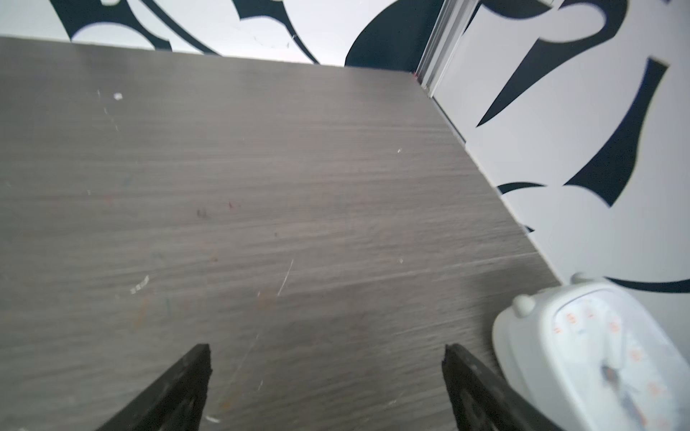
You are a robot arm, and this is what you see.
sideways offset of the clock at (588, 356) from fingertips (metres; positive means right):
0.150
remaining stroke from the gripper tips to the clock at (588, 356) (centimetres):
2.7
